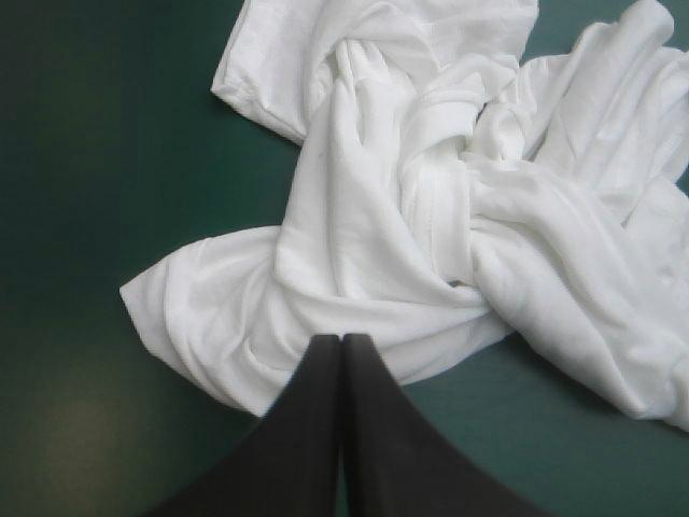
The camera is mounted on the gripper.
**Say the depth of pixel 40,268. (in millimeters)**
Roughly 272 millimeters

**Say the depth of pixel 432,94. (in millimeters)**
Roughly 265 millimeters

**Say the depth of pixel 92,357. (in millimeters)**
Roughly 262 millimeters

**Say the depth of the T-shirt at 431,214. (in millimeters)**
Roughly 238 millimeters

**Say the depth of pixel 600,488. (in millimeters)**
Roughly 253 millimeters

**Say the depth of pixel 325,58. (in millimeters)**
Roughly 284 millimeters

